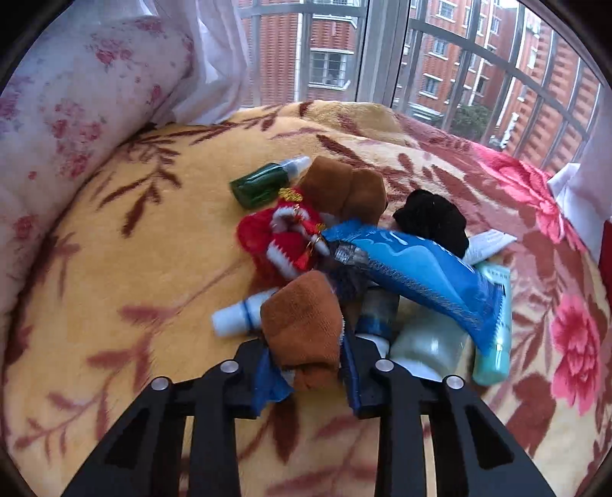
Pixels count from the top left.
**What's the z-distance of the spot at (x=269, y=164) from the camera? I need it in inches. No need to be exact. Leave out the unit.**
8

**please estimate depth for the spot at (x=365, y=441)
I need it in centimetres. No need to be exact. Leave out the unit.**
11

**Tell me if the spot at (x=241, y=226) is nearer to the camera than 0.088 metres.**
no

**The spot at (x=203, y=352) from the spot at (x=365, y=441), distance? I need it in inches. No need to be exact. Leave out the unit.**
4

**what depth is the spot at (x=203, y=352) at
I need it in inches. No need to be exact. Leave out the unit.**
5

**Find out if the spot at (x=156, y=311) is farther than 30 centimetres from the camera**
no

